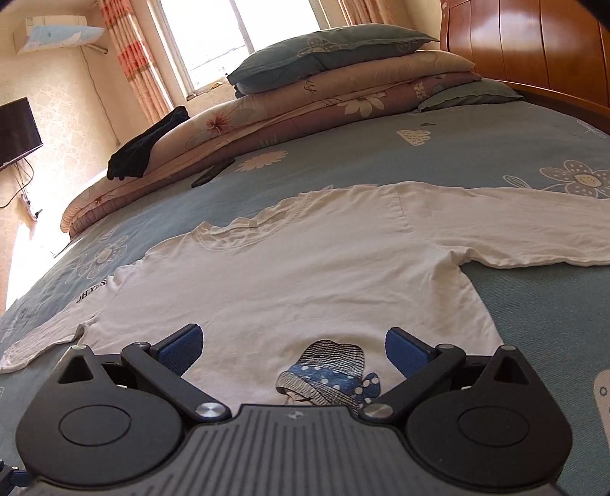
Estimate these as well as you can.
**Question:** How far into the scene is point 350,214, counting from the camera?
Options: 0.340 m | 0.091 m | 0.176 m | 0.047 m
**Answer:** 0.340 m

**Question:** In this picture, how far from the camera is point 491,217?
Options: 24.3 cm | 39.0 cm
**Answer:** 24.3 cm

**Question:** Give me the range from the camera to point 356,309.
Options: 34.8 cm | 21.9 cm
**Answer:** 21.9 cm

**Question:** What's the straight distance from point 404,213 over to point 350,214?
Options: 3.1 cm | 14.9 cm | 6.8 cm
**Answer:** 6.8 cm

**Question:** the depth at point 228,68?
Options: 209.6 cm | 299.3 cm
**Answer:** 209.6 cm

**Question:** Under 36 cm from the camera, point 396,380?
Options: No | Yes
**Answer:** Yes

